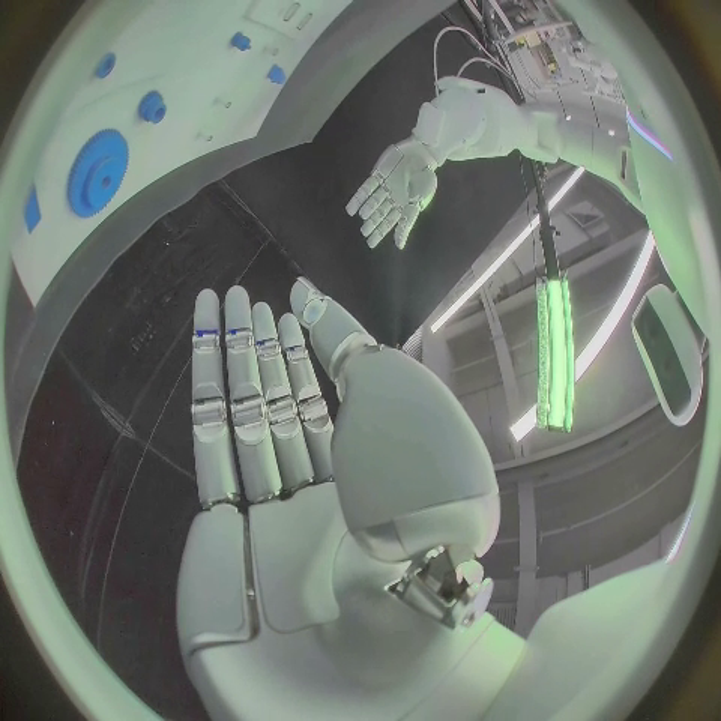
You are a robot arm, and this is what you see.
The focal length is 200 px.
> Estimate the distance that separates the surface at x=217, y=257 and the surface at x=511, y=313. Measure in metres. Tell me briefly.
Best guess: 3.55 m.
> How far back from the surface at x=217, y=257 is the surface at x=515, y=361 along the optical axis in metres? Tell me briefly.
By about 1.74 m.
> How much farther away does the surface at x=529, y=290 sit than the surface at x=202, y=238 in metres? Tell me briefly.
1.83 m more distance.
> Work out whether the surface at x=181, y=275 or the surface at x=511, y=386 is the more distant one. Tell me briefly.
It's the surface at x=511, y=386.
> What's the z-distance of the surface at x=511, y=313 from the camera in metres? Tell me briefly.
Depth: 2.56 m.
